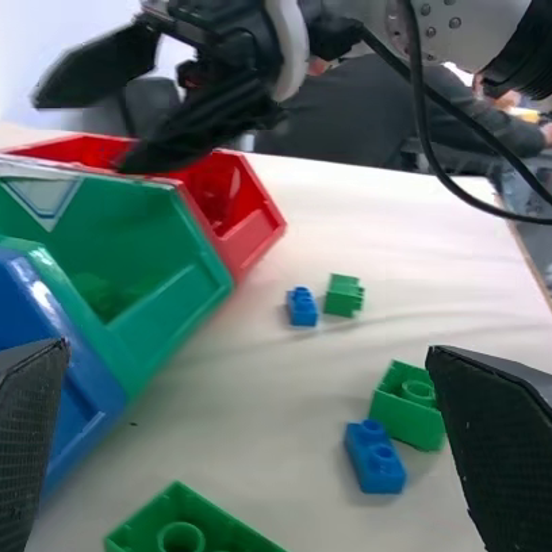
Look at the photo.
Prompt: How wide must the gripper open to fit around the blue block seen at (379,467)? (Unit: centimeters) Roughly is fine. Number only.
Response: 2

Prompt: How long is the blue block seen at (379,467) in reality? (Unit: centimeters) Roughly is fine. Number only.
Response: 3

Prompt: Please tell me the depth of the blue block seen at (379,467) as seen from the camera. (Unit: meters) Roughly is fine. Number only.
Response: 0.20

